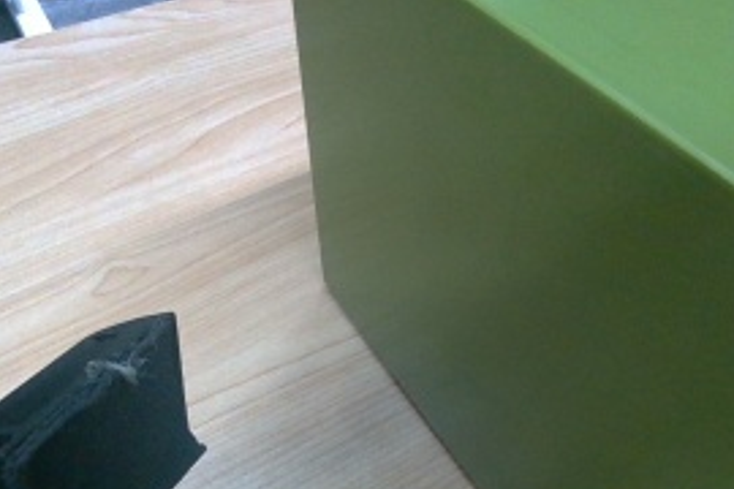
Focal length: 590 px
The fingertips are 7 cm off the table.
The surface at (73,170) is 0 cm above the table.
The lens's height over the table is 17 cm.
